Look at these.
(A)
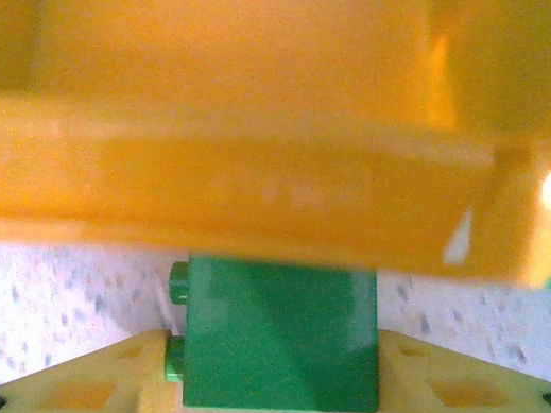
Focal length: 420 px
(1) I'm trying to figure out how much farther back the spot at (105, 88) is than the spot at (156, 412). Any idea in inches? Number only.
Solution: 1.0
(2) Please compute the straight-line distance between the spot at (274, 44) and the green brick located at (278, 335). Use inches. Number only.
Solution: 2.7
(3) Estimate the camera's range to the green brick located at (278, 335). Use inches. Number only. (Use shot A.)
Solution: 3.2
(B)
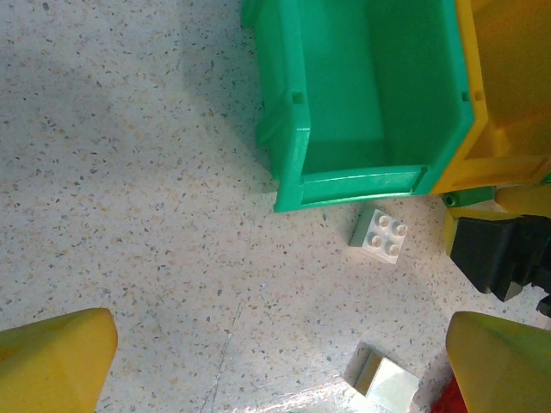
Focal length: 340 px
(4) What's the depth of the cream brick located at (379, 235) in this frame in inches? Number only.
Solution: 9.8
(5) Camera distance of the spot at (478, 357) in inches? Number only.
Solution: 3.1
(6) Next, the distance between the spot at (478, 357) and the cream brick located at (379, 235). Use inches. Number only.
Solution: 6.8
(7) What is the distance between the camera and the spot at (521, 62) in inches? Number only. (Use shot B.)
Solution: 11.1
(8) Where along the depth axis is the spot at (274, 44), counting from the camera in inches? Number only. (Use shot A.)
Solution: 4.0
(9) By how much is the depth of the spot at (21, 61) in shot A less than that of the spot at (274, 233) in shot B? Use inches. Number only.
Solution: 5.9
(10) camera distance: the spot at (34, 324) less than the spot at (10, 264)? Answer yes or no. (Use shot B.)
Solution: Yes.
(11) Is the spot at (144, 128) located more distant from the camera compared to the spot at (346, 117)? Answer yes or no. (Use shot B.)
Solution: No.
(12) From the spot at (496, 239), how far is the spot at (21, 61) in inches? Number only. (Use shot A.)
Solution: 4.1
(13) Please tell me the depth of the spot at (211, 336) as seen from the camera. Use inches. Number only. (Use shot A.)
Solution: 3.2
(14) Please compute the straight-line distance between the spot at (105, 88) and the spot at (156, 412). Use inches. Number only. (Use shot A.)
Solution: 2.9
